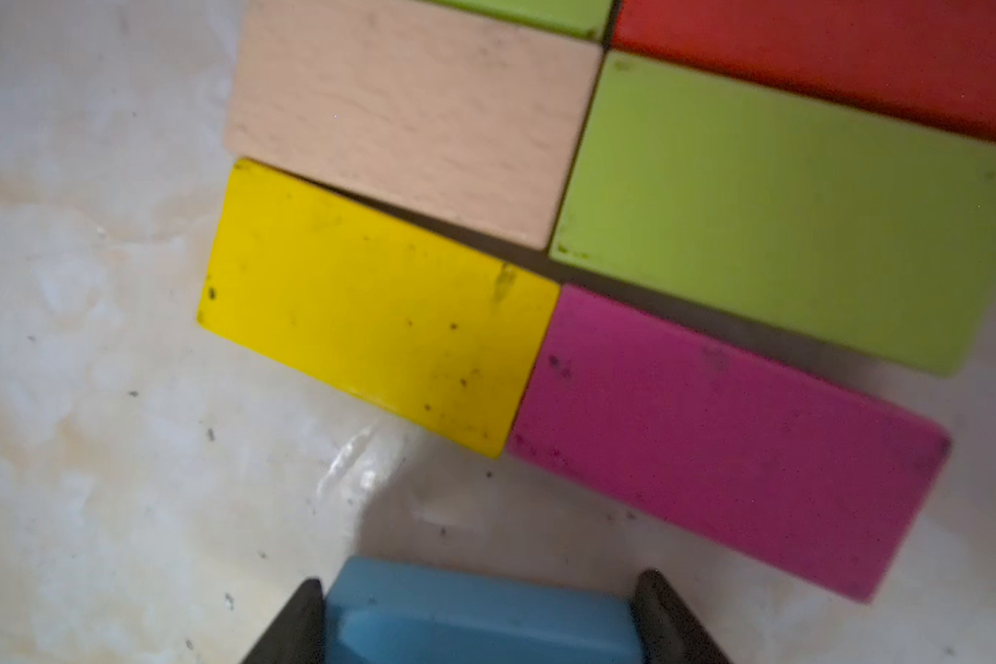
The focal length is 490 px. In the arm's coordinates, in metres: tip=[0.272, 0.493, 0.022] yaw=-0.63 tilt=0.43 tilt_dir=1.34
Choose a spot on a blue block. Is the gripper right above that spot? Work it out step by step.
Blue block: at (480, 659)
Spot straight below the gripper: (466, 613)
Offset right in the image ≈ 0.004 m
Offset up in the image ≈ -0.002 m
Image right, in the arm's axes = (cos(yaw), sin(yaw)) = (cos(-0.63), sin(-0.63)) = (0.808, -0.589)
Image up, in the arm's axes = (-sin(yaw), cos(yaw)) = (0.589, 0.808)
Move = offset right * image right + offset up * image up = 0.004 * (0.808, -0.589) + (-0.002) * (0.589, 0.808) = (0.002, -0.004) m
Goal = tip + move = (0.272, 0.493) + (0.002, -0.004) = (0.274, 0.489) m
Distance to move = sqrt(0.002^2 + (-0.004)^2) = 0.004 m
Lined up (within 0.02 m)? 0.004 < 0.02, so yes
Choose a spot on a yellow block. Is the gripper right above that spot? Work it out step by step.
Yellow block: at (373, 304)
Spot straight below the gripper: (466, 613)
Offset right in the image ≈ -0.015 m
Offset up in the image ≈ 0.056 m
Image right, in the arm's axes = (cos(yaw), sin(yaw)) = (cos(-0.63), sin(-0.63)) = (0.808, -0.589)
Image up, in the arm's axes = (-sin(yaw), cos(yaw)) = (0.589, 0.808)
Move = offset right * image right + offset up * image up = -0.015 * (0.808, -0.589) + 0.056 * (0.589, 0.808) = (0.021, 0.054) m
Goal = tip + move = (0.272, 0.493) + (0.021, 0.054) = (0.293, 0.547) m
Distance to move = sqrt(0.021^2 + 0.054^2) = 0.058 m
Lined up (within 0.02 m)? 0.058 >= 0.02, so no
